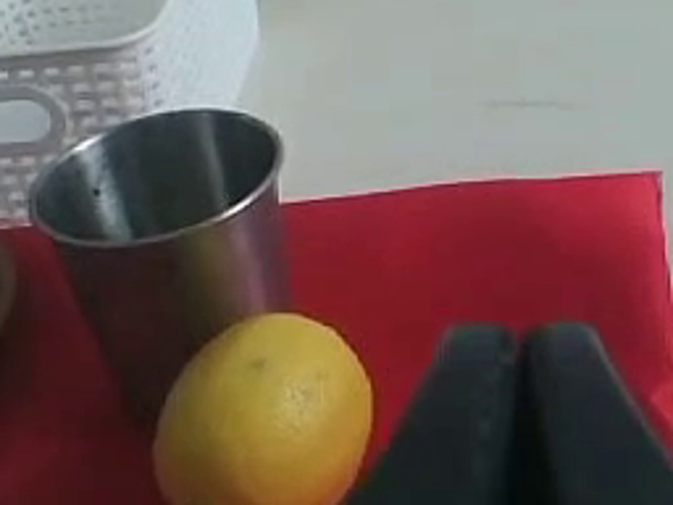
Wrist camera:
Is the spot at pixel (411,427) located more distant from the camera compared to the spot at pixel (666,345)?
no
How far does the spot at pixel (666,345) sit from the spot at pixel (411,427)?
about 12.1 inches
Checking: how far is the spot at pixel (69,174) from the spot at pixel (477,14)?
about 11.5 inches
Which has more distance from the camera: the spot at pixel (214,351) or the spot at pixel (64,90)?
the spot at pixel (64,90)
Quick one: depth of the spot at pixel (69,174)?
about 16.9 inches
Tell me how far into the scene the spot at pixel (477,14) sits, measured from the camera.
about 25.9 inches
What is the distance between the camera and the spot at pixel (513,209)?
about 17.9 inches
